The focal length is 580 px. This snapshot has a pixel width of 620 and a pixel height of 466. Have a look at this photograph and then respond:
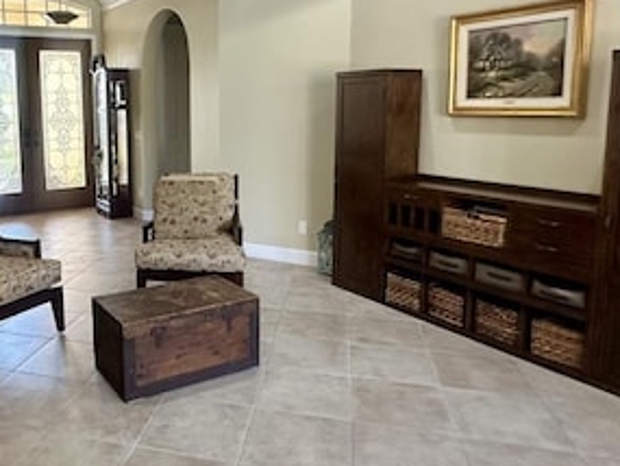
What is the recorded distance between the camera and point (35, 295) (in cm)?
335

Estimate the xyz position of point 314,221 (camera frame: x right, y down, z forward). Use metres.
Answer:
(-0.01, -0.12, 5.29)

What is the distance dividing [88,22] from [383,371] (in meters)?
6.07

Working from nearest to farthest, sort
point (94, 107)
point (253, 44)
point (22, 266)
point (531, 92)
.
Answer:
point (22, 266), point (531, 92), point (253, 44), point (94, 107)

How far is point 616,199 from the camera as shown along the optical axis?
3.35m

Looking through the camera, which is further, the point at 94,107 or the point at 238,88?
the point at 94,107

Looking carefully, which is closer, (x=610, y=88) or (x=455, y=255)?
(x=610, y=88)

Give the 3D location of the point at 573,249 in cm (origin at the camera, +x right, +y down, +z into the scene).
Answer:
(133, 6, 355)

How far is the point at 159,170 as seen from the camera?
700 centimetres

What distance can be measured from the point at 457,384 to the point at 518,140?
1646 millimetres

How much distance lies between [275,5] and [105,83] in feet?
9.54

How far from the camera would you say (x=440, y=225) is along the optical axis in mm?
4128

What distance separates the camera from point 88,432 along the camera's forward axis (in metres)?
2.62

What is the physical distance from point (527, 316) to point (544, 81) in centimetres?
141

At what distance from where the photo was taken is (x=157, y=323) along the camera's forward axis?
2905 millimetres

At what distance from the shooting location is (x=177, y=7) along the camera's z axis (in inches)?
228

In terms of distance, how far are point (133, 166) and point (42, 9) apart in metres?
2.41

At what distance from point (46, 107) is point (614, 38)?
6157mm

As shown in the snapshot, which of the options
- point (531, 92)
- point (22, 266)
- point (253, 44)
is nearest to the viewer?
point (22, 266)

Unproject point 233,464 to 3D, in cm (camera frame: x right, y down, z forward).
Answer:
(-34, 96, 253)

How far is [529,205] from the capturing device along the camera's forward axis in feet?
12.1

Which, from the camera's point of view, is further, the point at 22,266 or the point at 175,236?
the point at 175,236

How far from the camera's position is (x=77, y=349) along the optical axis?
11.1 feet
